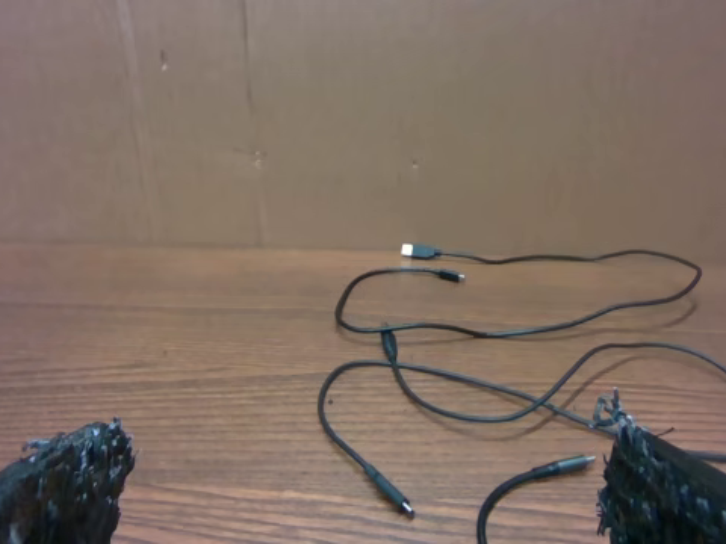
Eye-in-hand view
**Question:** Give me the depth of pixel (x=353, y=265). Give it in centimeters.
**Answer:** about 59.8 centimeters

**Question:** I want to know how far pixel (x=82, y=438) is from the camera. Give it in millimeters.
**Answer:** about 82 millimeters

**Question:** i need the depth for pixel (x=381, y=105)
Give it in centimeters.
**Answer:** about 56.6 centimeters

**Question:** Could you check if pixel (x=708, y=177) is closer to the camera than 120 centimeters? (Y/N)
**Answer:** Y

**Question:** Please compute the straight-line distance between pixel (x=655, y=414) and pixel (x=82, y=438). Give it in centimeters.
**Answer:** about 39.5 centimeters

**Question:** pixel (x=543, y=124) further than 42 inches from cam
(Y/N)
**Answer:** N

